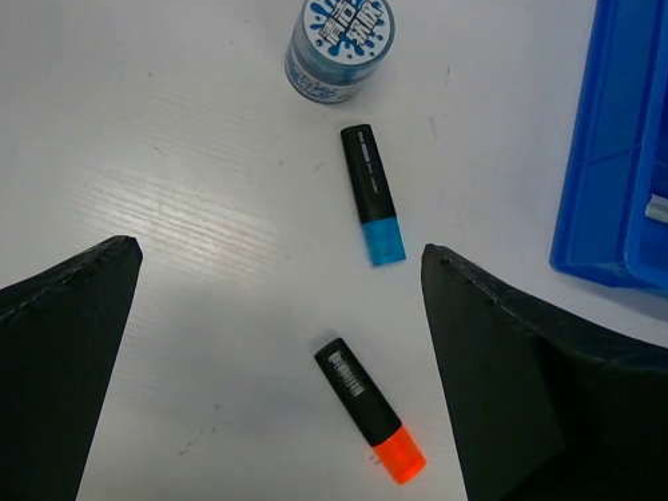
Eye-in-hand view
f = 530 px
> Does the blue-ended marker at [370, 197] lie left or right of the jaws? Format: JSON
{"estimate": "right"}
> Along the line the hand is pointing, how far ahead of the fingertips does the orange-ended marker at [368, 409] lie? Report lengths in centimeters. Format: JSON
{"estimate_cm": 3.1}
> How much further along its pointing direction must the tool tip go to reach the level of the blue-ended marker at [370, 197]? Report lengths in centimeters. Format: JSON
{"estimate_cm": 15.8}
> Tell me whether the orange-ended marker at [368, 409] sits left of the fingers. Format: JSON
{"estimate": false}
